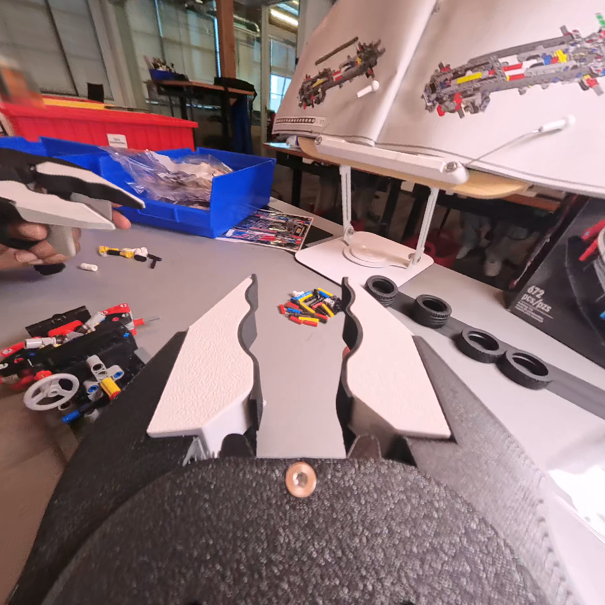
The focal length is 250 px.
depth margin pixel [153, 302] over pixel [527, 178]: 6 centimetres.
pixel [525, 181] depth: 24 centimetres.
distance pixel [548, 215] to pixel [463, 495]: 167 centimetres.
camera range gap pixel [40, 180] over pixel [568, 547]: 8 centimetres.
pixel [463, 495] range from camera: 5 centimetres.
viewer distance to pixel [548, 215]: 120 centimetres.
line length pixel [153, 302] to pixel [40, 180]: 14 centimetres.
